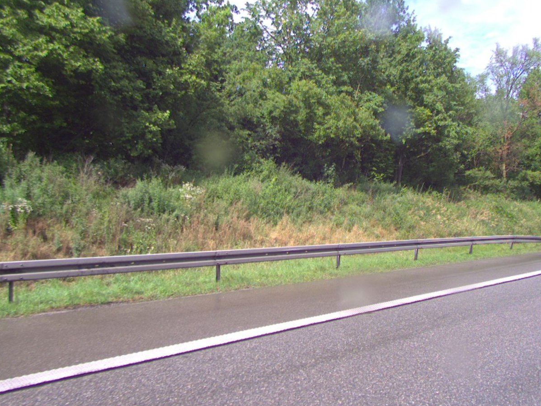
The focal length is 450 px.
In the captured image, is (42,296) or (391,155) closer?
(42,296)

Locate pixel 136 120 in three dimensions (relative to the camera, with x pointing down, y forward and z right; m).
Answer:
(-2.60, 14.74, -4.41)

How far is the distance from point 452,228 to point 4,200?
1928 cm

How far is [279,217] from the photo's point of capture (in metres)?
16.7

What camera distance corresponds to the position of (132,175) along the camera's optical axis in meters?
14.9

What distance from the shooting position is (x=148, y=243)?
1201 centimetres

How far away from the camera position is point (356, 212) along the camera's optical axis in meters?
19.8

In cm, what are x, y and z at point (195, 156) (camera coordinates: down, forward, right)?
(-177, 1783, -297)

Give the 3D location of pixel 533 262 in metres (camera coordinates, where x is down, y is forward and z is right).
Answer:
(1.88, 14.74, 8.61)

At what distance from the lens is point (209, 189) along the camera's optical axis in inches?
615

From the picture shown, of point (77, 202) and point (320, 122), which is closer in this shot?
point (77, 202)

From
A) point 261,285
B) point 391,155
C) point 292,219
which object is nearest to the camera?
point 261,285

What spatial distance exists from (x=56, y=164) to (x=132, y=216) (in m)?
3.33

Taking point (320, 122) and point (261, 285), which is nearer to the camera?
point (261, 285)

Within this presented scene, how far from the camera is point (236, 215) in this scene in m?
14.5

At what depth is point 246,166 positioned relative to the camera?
60.3 ft

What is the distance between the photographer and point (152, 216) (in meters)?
12.8

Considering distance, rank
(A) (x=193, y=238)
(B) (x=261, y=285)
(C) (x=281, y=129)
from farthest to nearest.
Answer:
(C) (x=281, y=129) > (A) (x=193, y=238) > (B) (x=261, y=285)

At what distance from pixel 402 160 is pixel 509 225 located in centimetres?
728

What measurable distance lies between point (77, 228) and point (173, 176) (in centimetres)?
521

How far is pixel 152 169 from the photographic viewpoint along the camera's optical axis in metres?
16.3

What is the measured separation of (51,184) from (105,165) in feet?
9.13

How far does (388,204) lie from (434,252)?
4230 mm
